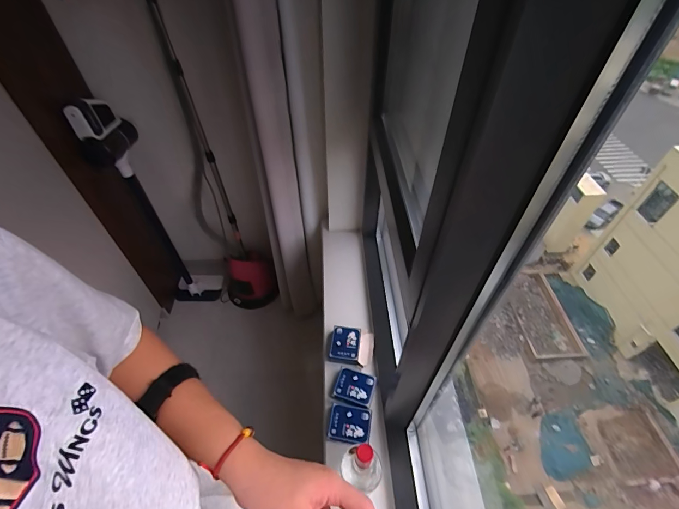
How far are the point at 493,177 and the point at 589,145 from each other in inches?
2.75

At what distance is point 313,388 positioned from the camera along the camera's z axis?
167.7 cm

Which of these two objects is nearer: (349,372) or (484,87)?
(484,87)

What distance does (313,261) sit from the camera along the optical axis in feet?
5.206

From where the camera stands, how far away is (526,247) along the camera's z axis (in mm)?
342

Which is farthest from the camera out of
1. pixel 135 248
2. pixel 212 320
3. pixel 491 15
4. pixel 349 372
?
pixel 212 320

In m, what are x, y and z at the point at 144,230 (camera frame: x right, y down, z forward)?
(-0.836, -0.104, 1.445)

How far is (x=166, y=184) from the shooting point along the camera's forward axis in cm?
145.0

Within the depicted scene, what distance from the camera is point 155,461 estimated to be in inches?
10.82

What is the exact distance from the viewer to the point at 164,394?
0.350m

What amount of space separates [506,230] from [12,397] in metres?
0.387

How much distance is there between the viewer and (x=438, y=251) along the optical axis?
418 millimetres

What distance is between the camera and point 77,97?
103.4 centimetres

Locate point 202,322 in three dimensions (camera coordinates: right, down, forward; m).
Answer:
(-0.708, 0.355, 1.749)

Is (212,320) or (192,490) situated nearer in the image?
(192,490)

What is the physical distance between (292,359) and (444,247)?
4.825 feet

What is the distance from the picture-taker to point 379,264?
4.263 feet

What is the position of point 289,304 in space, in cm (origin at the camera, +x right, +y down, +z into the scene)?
(-25.6, 25.6, 171.1)

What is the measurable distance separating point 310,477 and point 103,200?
1.359 m

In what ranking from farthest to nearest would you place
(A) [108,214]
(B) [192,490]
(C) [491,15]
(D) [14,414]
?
(A) [108,214]
(B) [192,490]
(C) [491,15]
(D) [14,414]

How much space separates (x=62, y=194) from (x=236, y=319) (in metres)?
0.924

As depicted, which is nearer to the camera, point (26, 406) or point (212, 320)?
point (26, 406)

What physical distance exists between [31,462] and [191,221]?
1.510 meters
